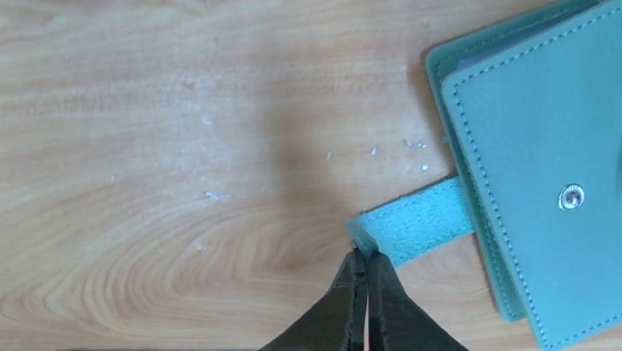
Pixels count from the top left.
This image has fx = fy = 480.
Q: Locate the silver snap stud with one point.
A: (570, 197)
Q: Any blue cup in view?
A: No.
Q: From the camera, how far is point (286, 11)?
A: ~144mm.
